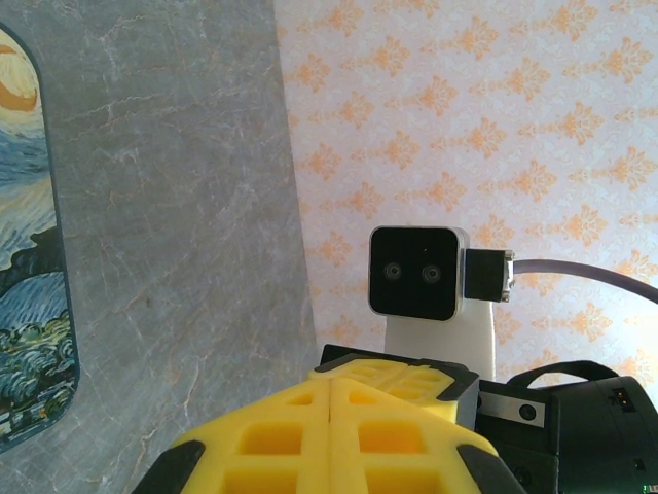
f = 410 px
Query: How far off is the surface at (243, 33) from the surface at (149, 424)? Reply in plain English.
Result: Straight-line distance, the surface at (149, 424) to the surface at (243, 33): 42.6 cm.
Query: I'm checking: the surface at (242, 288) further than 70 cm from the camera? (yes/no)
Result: No
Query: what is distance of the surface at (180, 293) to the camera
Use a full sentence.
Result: The surface at (180, 293) has a depth from the camera of 32.0 cm.
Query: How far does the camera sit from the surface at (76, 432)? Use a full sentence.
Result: The depth of the surface at (76, 432) is 22.0 cm.
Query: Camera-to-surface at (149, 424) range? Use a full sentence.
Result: The distance between the lens and the surface at (149, 424) is 27.4 cm.
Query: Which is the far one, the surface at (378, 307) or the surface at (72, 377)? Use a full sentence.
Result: Between the surface at (378, 307) and the surface at (72, 377), the more distant from the lens is the surface at (378, 307).
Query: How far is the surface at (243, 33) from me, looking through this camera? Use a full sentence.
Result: The camera is separated from the surface at (243, 33) by 47.5 cm.
